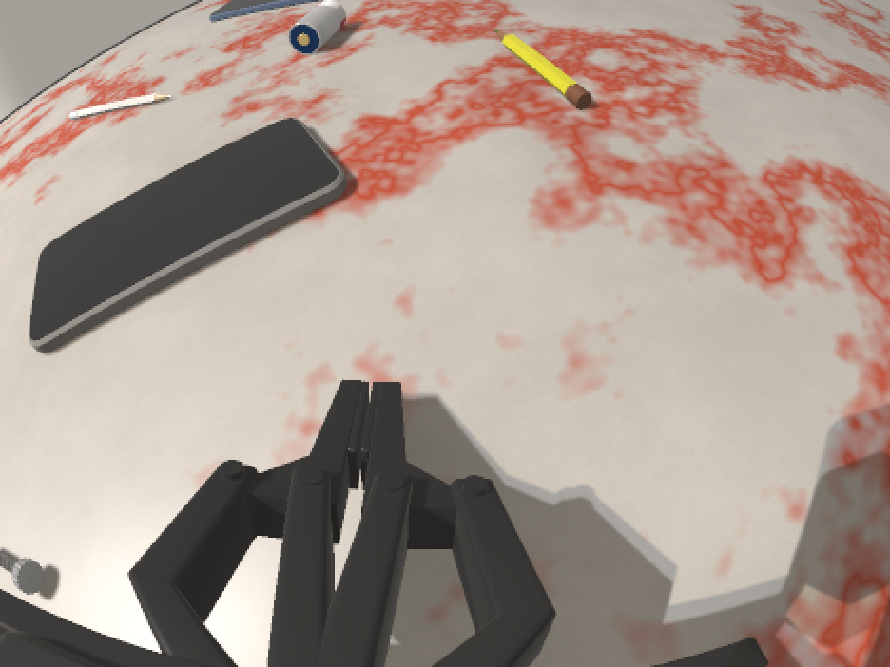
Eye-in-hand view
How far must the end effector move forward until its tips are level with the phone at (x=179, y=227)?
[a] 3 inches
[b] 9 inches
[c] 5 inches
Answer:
a
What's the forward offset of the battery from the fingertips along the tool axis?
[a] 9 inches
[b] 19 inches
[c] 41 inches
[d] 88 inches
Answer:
a
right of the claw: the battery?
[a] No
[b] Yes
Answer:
a
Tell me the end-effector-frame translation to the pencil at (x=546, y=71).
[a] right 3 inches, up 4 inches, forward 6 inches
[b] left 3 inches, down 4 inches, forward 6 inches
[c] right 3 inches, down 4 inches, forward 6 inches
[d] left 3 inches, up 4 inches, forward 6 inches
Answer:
a
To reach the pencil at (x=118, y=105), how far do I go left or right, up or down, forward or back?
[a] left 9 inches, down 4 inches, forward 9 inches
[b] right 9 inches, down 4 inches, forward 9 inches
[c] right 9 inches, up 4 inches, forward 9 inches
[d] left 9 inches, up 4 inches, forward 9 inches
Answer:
d
